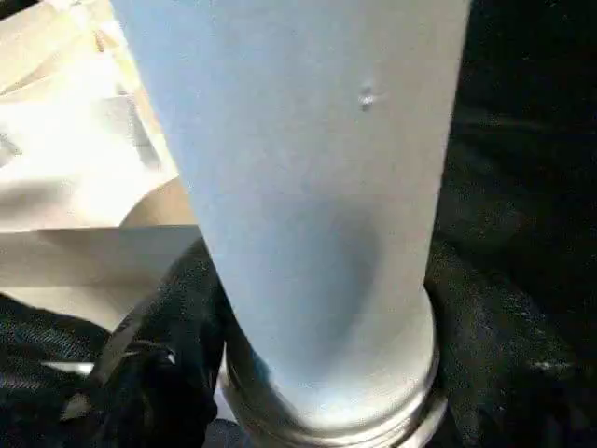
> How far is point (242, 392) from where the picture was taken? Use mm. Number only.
84
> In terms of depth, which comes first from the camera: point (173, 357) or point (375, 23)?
point (375, 23)
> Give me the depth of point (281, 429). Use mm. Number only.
82
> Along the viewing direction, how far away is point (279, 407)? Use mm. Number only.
82
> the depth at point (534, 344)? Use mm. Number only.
62
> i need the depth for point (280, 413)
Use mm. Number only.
82
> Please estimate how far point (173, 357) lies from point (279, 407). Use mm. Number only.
29
